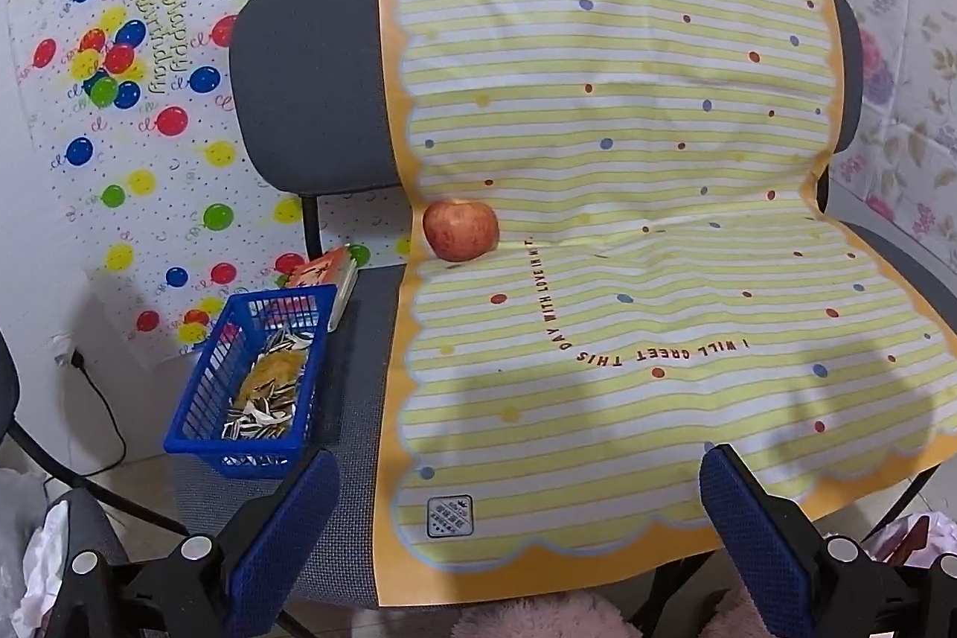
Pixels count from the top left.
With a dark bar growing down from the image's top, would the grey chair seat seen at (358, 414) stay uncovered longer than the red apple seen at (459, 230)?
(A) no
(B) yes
(B) yes
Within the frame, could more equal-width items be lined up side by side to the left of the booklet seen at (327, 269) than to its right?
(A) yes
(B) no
(B) no
